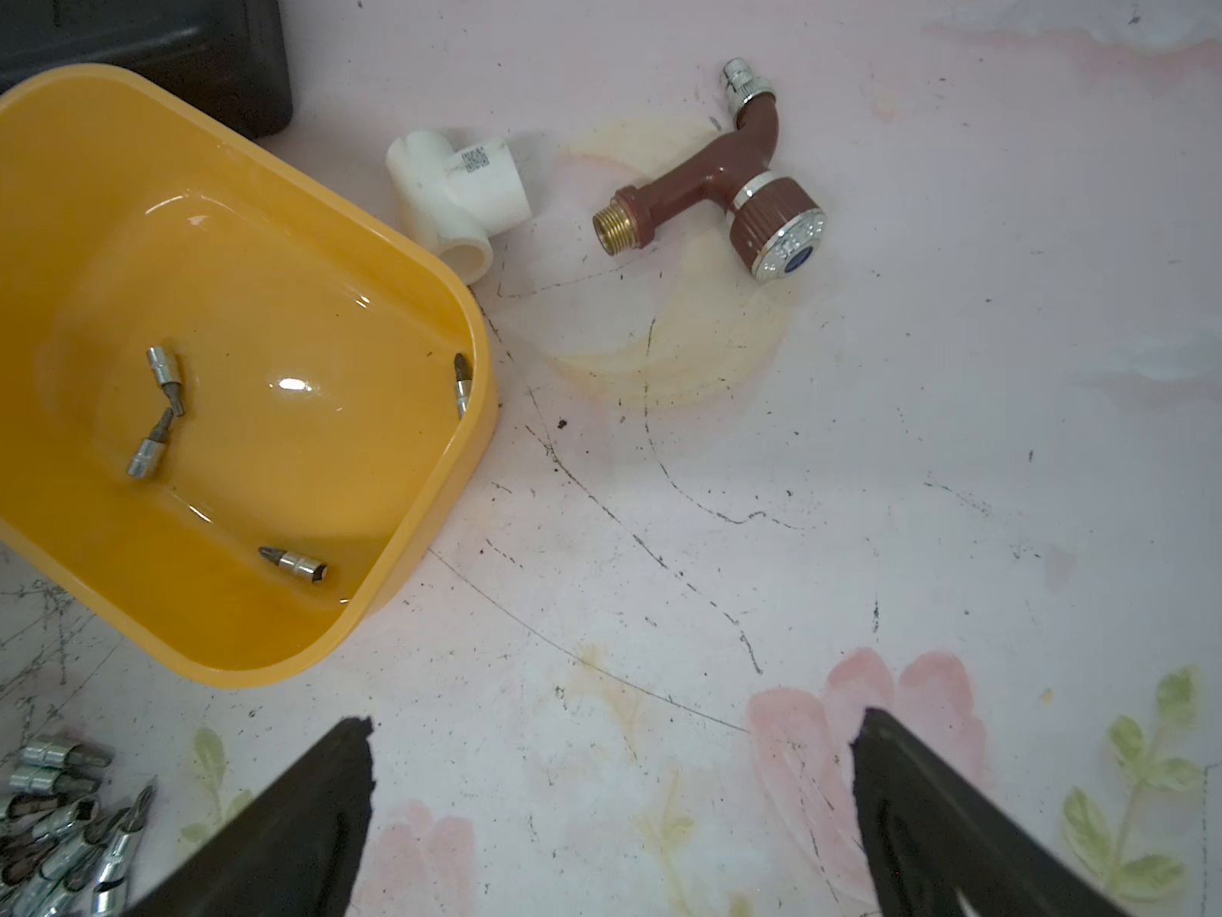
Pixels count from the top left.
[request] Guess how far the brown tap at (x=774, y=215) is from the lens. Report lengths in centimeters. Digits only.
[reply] 22.7
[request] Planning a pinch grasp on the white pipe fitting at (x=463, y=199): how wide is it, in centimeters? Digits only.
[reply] 5.7
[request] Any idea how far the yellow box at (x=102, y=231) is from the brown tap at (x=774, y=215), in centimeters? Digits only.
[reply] 33.1
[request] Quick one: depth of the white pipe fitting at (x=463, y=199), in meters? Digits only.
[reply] 0.234
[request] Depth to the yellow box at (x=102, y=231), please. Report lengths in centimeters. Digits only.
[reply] 25.9
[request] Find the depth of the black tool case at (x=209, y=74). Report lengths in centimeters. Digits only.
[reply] 23.6
